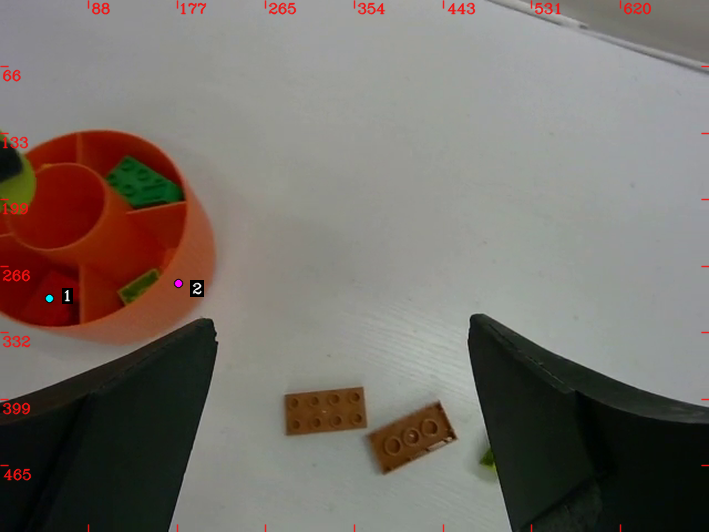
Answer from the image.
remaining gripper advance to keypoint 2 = 11 cm
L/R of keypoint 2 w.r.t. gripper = Left
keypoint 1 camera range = 33 cm
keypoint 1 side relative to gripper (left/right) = Left
